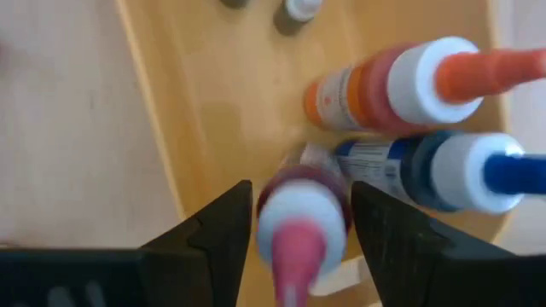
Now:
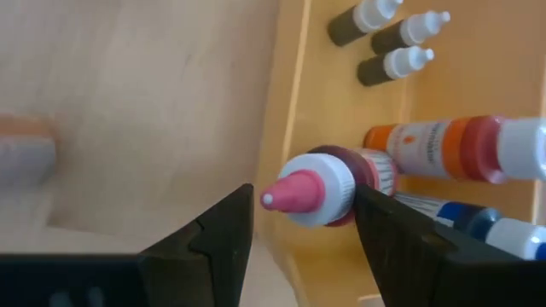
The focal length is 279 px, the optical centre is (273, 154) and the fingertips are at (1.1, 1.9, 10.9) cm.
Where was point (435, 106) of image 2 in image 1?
[379, 25]
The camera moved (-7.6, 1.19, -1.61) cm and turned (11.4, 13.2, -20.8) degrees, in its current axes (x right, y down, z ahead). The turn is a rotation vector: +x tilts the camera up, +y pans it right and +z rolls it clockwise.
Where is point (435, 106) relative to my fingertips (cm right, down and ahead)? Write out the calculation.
Match in image 1: (379, 25)
Lens distortion: small
Corrected for the turn = (379, 25) rotated by (-11.4, -13.2, 20.8) degrees = (332, 122)
Shift in x = 332 - 435 = -103 px
Pixels from centre = 332 - 273 = 59 px
Depth = (focal length · move right - pixels from centre · move ahead) / shift = (279 · (-7.6) - 59 · (-1.61)) / (-103) = (-2120.4 - (-94.99)) / (-103) = -2025.41 / (-103) = 19.7 cm
Right of the camera = (x - centre x) · depth / focal length = (435 - 273) · 19.7 / 279 = 11.4 cm
Down from the camera = (y - centre y) · depth / focal length = (106 - 154) · 19.7 / 279 = -3.4 cm
Offset = (right, down, depth) - fingertips = (11.4, -3.4, 19.7) - (1.1, 1.9, 10.9) = (10.3, -5.3, 8.8) cm
Between the fingers? no
